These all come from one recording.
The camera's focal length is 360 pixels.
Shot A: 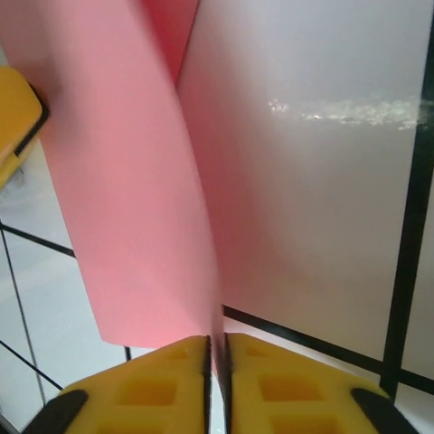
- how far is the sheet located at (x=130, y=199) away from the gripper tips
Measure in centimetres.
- roughly 6 cm
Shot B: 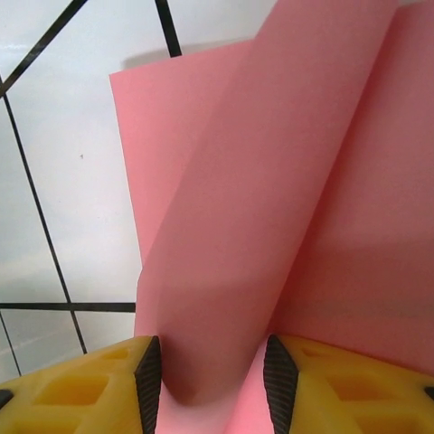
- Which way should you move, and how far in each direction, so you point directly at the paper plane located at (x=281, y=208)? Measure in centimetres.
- 1 cm to the right; 4 cm up
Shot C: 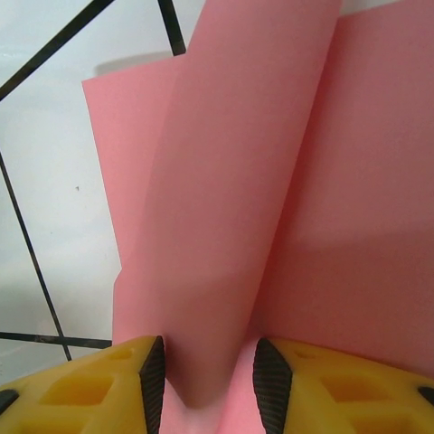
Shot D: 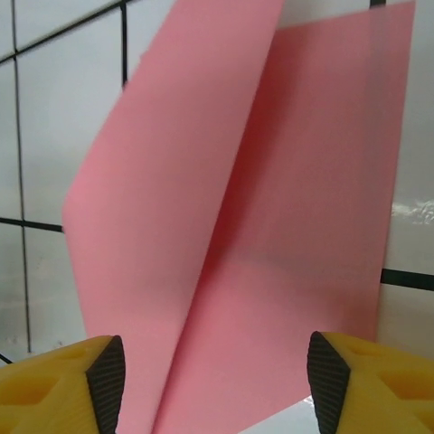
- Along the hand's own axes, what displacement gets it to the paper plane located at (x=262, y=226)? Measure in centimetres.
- 2 cm to the right; 2 cm up; 3 cm forward
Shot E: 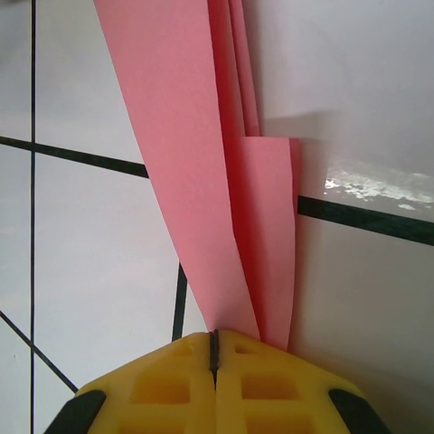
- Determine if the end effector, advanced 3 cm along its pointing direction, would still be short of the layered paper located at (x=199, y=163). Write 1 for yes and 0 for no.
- 0
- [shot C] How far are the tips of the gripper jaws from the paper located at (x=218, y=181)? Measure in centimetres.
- roughly 5 cm
